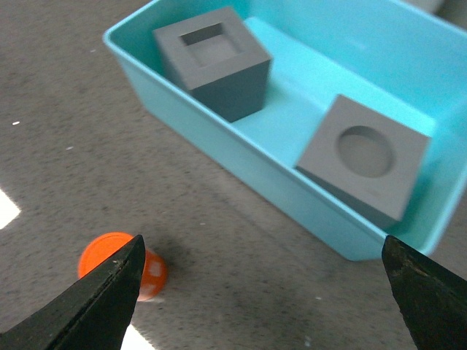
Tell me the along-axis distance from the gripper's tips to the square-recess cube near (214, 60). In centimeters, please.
24 centimeters
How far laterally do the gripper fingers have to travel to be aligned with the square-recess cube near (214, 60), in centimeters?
3 centimeters left
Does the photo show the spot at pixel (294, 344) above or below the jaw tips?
Below
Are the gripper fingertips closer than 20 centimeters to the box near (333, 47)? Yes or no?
No
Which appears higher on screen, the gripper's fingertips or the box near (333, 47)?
The box near (333, 47)
